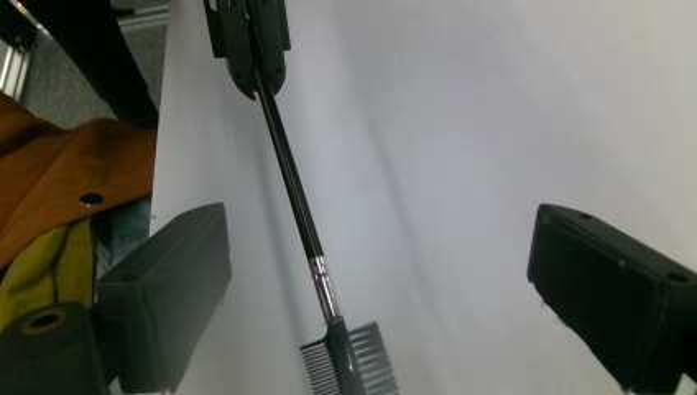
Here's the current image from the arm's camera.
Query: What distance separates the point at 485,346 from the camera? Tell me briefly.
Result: About 7.1 inches.
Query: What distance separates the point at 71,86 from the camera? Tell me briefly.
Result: About 44.3 inches.
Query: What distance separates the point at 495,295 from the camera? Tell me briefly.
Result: About 7.4 inches.
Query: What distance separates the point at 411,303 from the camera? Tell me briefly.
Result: About 7.5 inches.
